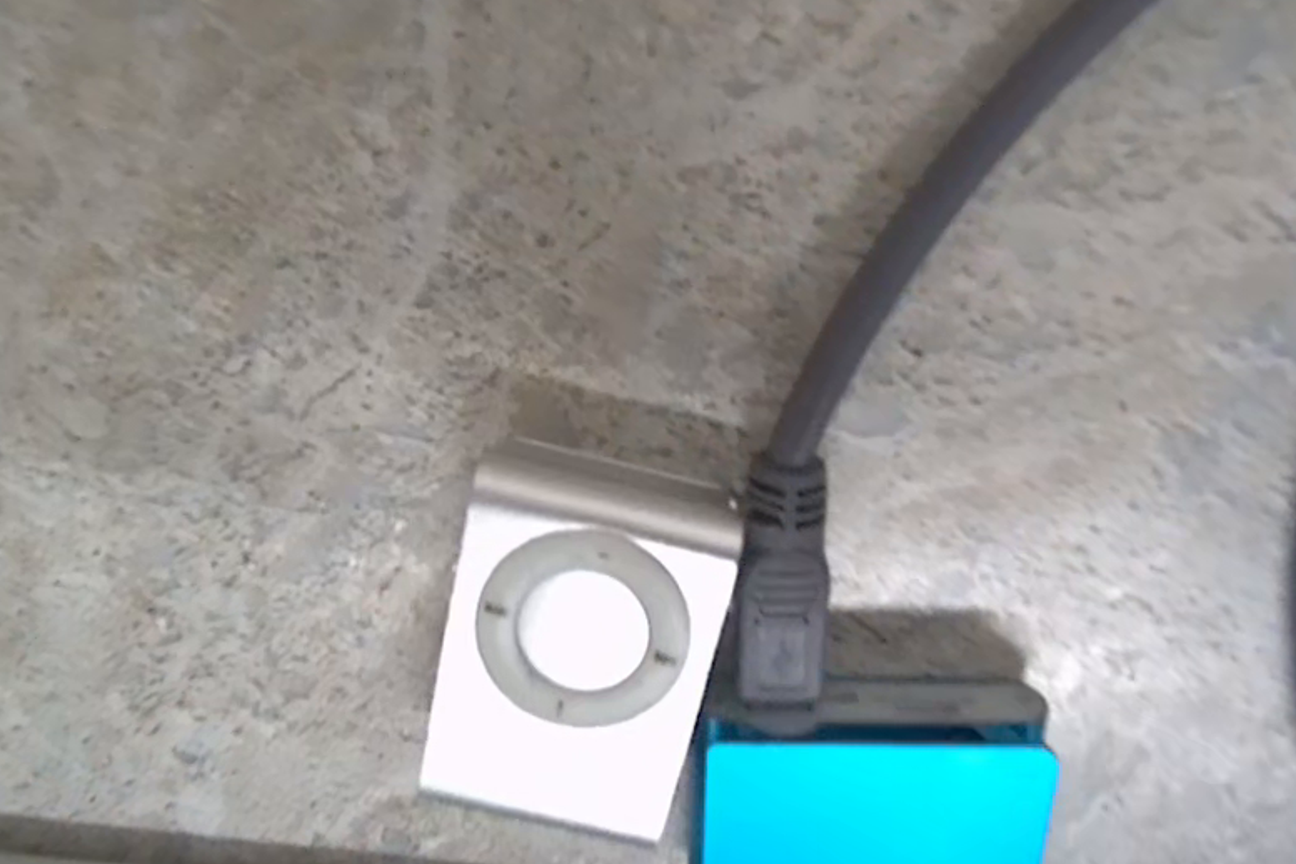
How wide must the gripper open to fit around the round control wheel at (582, 611) (cm)? roughly 2.2 cm
